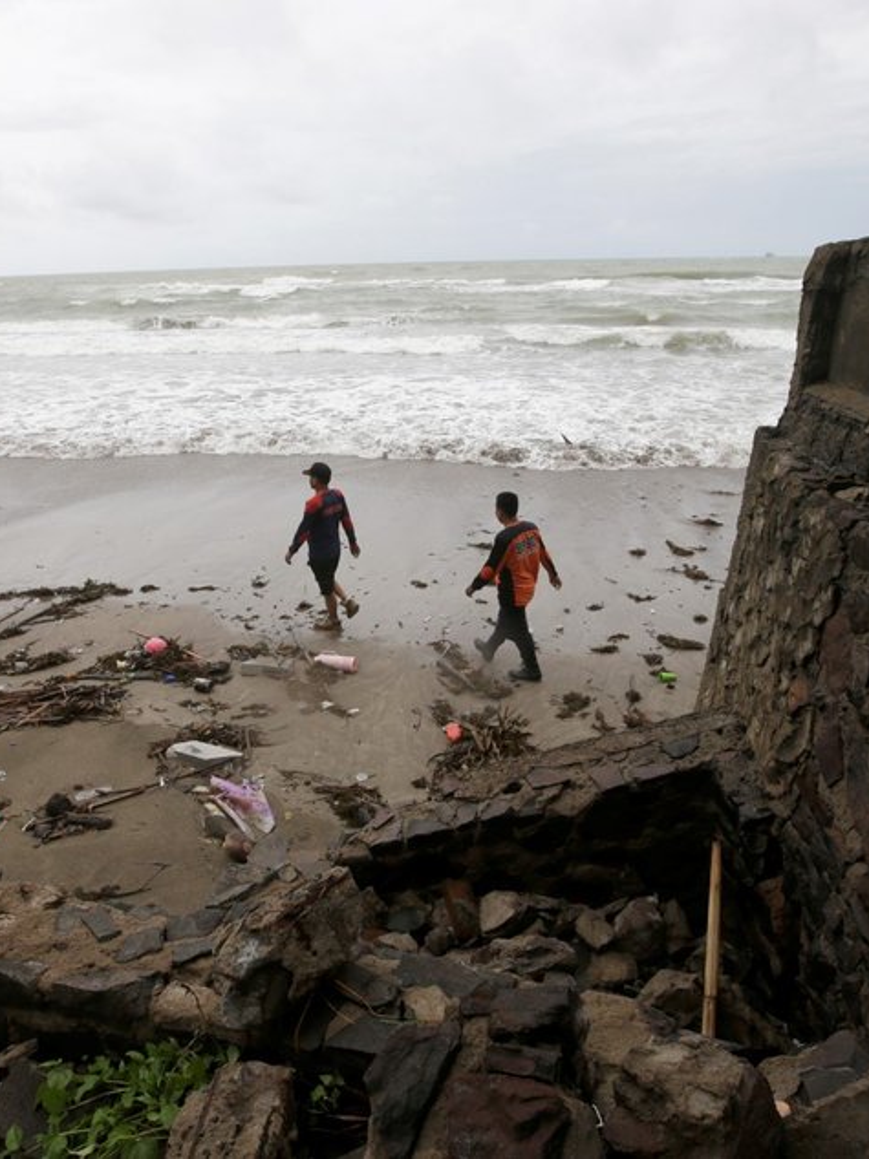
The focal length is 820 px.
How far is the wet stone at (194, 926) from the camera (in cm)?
332.6
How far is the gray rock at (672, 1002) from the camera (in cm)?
322.3
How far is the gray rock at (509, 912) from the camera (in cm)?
390.7
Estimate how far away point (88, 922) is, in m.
3.399
